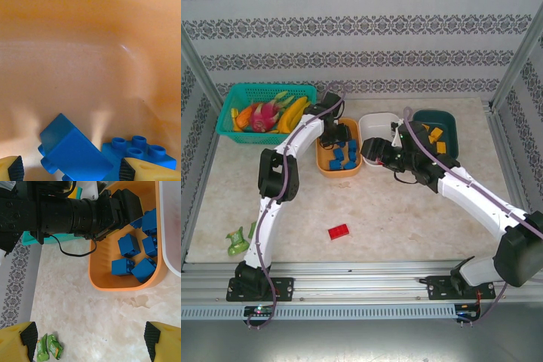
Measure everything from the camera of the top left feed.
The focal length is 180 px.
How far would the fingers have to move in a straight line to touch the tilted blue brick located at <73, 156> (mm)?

13 mm

